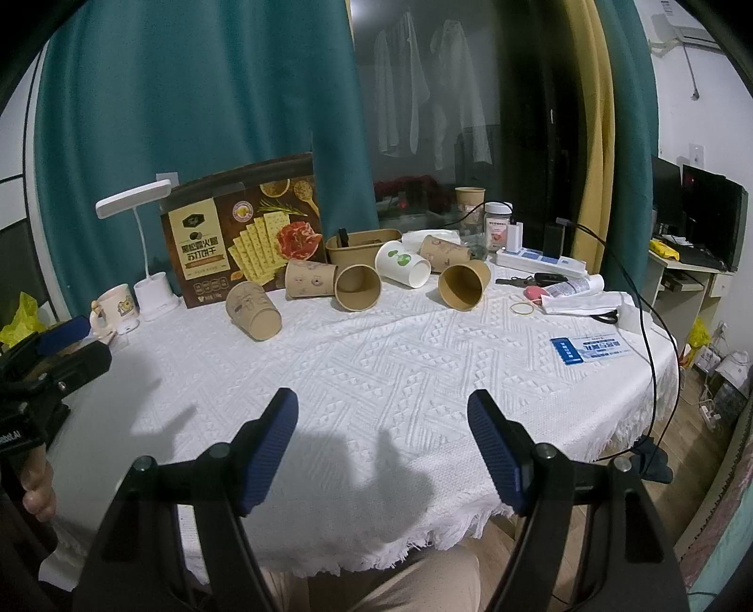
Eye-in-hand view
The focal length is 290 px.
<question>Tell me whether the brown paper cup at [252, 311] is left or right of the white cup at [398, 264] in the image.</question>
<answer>Left</answer>
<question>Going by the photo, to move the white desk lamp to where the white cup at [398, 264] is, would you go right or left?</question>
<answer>Right</answer>
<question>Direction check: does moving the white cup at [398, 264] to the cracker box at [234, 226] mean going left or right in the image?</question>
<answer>Left</answer>
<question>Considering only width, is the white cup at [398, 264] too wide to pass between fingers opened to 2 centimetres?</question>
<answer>Yes</answer>
